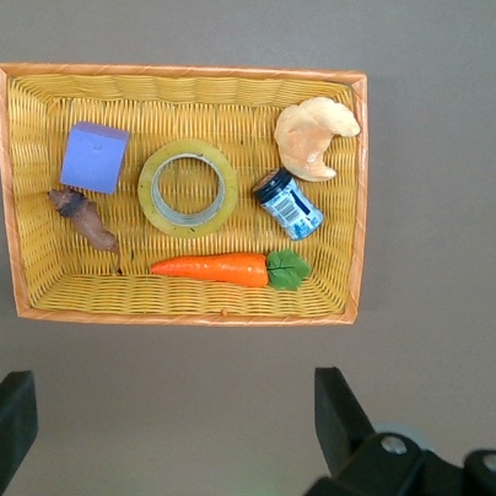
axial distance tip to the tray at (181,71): 348 mm
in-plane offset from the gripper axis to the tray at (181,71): 13 mm left, 157 mm up
